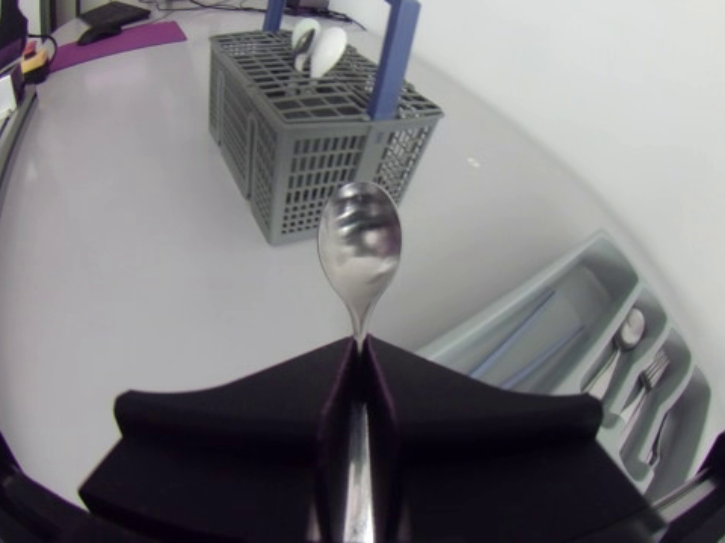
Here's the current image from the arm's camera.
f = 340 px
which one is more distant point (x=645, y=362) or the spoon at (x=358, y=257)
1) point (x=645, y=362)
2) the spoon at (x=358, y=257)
1) point (x=645, y=362)
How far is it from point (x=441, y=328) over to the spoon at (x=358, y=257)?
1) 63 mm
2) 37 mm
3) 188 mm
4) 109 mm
3) 188 mm
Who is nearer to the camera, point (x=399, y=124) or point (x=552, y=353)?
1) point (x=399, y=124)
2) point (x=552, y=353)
1) point (x=399, y=124)
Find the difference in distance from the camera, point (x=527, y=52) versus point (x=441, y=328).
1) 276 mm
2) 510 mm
1) 276 mm
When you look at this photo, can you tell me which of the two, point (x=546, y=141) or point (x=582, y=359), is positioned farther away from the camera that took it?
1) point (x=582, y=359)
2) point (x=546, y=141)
2) point (x=546, y=141)
